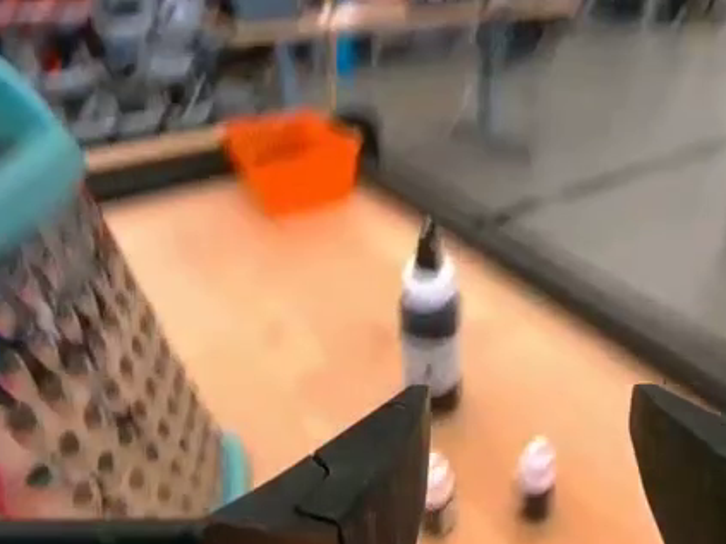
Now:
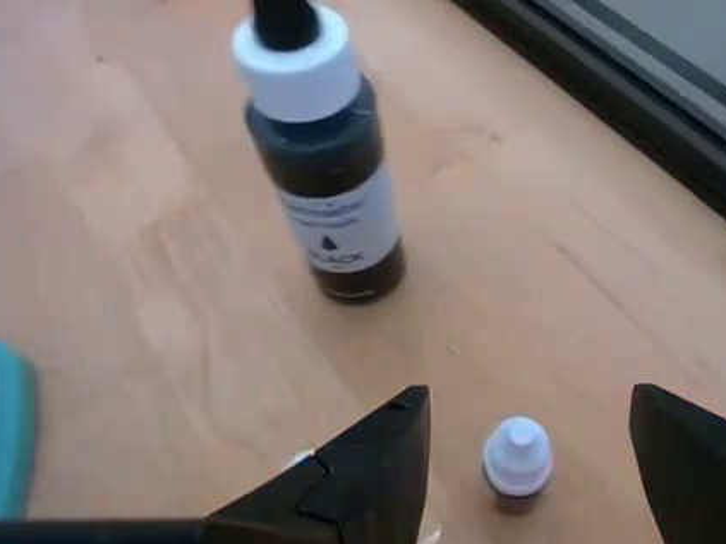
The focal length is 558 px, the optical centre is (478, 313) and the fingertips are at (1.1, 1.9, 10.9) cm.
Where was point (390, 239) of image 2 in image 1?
[458, 374]
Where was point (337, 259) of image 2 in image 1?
[429, 383]
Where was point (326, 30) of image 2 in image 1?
[445, 264]
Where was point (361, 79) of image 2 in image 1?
[454, 288]
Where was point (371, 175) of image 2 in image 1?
[454, 335]
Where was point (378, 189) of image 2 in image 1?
[455, 346]
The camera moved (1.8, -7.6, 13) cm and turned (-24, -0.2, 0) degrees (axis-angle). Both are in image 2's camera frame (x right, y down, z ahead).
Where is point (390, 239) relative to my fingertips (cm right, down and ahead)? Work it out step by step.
Same point in image 1: (458, 374)
Lens distortion: small
Corrected for the turn = (458, 374) rotated by (24, 0.2, 0) degrees = (459, 134)
Disparity in y = 134 - 239 = -105 px
Pixels from centre = 134 - 313 = -179 px
Depth = (focal length * move down - pixels from centre * move ahead) / disparity = (558 * (-7.6) - (-179) * 13) / (-105) = (-4240.8 - (-2327)) / (-105) = -1913.8 / (-105) = 18.2 cm
Right of the camera = (x - centre x) * depth / focal length = (390 - 478) * 18.2 / 558 = -2.9 cm
Down from the camera = (y - centre y) * depth / focal length = (239 - 313) * 18.2 / 558 = -2.4 cm
From the fingertips = (right, down, depth) - fingertips = (-2.9, -2.4, 18.2) - (1.1, 1.9, 10.9) = (-4.0, -4.3, 7.3) cm
Between the fingers? no
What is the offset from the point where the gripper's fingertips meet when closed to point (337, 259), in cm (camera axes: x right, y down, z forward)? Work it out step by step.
Same point in image 1: (429, 383)
Lens distortion: small
Corrected for the turn = (429, 383) rotated by (24, 0.2, 0) degrees = (429, 144)
Disparity in y = 144 - 259 = -115 px
Pixels from centre = 144 - 313 = -169 px
Depth = (focal length * move down - pixels from centre * move ahead) / disparity = (558 * (-7.6) - (-169) * 13) / (-115) = (-4240.8 - (-2197)) / (-115) = -2043.8 / (-115) = 17.8 cm
Right of the camera = (x - centre x) * depth / focal length = (337 - 478) * 17.8 / 558 = -4.5 cm
Down from the camera = (y - centre y) * depth / focal length = (259 - 313) * 17.8 / 558 = -1.7 cm
From the fingertips = (right, down, depth) - fingertips = (-4.5, -1.7, 17.8) - (1.1, 1.9, 10.9) = (-5.6, -3.6, 6.9) cm
Between the fingers? no
